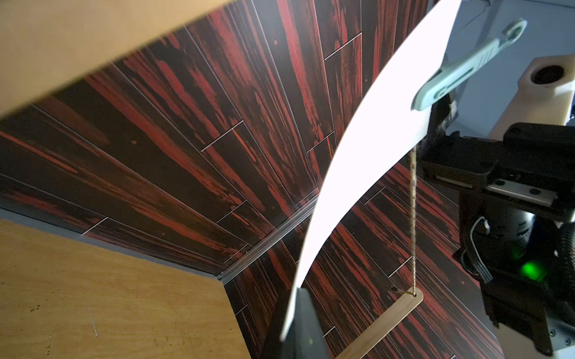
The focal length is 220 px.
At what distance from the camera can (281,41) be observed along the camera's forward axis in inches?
15.86

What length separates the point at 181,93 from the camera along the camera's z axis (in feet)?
1.21

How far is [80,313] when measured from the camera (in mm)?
337

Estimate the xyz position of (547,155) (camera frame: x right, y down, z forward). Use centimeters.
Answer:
(19.2, -1.7, 15.9)

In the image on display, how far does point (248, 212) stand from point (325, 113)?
361mm

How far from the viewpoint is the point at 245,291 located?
81.1cm

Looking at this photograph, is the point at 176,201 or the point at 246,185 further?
the point at 246,185

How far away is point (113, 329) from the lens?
1.197ft

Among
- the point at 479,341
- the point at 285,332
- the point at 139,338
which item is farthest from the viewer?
the point at 479,341

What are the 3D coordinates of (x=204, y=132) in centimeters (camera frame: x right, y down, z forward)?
(-16.5, -8.8, 43.8)

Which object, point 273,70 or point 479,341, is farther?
point 479,341

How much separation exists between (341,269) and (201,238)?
46.4 centimetres

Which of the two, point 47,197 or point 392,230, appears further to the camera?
point 392,230

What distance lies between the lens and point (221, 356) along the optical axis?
553mm

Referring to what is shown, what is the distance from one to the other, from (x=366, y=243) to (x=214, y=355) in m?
0.54

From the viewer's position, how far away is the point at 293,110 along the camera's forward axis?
525 millimetres

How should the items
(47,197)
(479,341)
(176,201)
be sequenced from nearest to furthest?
(47,197) → (176,201) → (479,341)

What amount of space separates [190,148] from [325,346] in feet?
1.45

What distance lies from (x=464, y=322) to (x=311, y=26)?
0.80 meters

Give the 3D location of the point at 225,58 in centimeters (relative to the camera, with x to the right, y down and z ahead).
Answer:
(-10.5, -19.2, 37.0)

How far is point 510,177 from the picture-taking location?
16.1 cm

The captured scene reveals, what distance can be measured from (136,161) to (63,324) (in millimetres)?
243

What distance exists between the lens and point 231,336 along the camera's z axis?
2.108 feet
